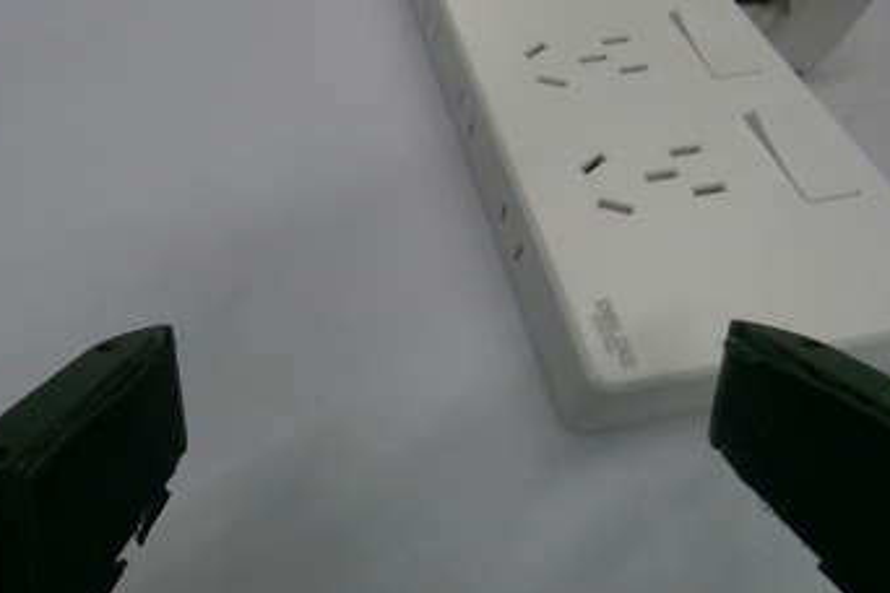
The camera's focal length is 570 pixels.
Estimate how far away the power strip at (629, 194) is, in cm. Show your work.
Actual size ≈ 8.8 cm
Edge pixels: (498, 241), (834, 121)
Size in the image = √((834 - 498)² + (241 - 121)²) = 357 px
Depth = focal length × actual size / size in the image = 570 × 8.8 / 357 = 14.1 cm
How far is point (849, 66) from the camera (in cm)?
18.9
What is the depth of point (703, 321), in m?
0.114
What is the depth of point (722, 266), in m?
0.120
